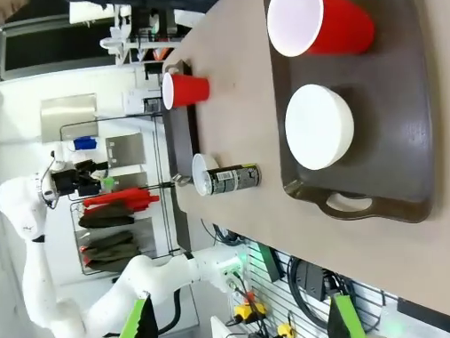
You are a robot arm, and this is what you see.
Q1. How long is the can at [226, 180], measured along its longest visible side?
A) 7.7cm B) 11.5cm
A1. B

